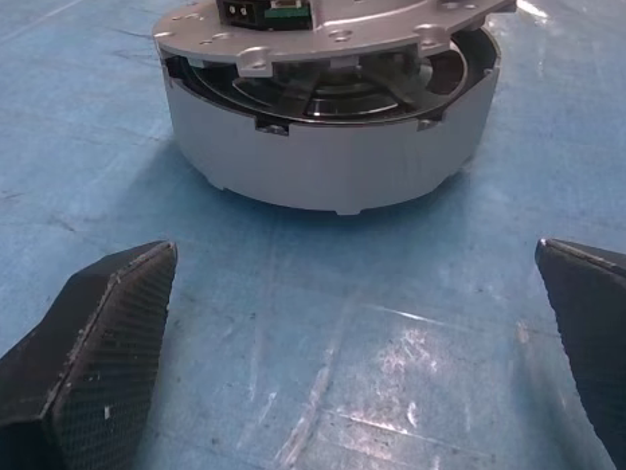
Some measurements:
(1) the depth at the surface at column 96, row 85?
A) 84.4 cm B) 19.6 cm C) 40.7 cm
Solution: B
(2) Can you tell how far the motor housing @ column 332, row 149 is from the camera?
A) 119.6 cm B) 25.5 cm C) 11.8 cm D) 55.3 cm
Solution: C
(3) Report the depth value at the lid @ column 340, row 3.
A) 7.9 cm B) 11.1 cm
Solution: B
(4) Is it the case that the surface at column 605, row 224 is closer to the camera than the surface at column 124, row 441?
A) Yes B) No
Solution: B
